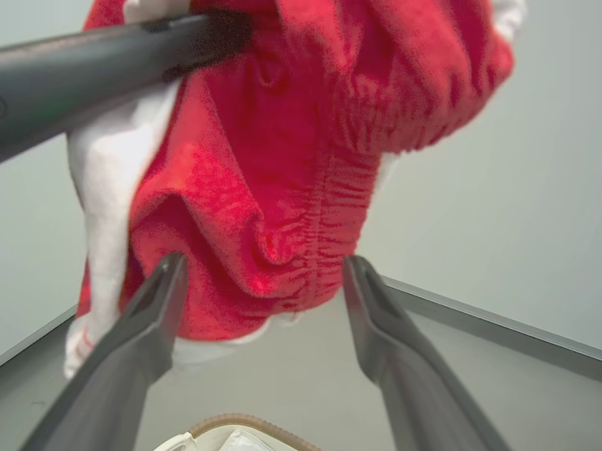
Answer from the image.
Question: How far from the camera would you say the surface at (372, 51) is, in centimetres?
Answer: 9.1 cm

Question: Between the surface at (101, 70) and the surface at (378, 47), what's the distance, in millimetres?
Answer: 65 mm

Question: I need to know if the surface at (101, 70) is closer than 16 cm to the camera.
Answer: Yes

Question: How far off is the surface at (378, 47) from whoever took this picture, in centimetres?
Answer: 9.0 cm

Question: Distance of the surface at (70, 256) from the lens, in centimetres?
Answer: 62.3 cm

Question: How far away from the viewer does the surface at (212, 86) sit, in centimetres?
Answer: 11.4 cm

